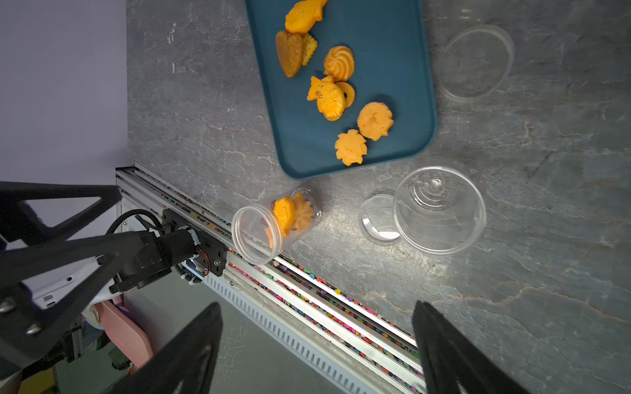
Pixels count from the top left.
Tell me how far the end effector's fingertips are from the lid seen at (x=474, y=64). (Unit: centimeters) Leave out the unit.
27.3
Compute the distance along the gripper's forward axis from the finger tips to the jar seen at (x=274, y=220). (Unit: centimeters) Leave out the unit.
14.1
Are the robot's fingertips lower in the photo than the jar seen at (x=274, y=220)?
yes
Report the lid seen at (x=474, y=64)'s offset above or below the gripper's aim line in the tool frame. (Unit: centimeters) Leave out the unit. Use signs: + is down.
-9.5
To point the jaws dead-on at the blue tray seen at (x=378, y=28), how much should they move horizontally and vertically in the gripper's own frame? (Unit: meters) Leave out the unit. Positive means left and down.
[-0.069, -0.132]
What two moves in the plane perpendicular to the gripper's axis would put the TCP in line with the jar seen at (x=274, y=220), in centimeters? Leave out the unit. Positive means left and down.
[4.8, 4.7]
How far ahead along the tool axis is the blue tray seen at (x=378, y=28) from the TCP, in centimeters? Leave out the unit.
25.2
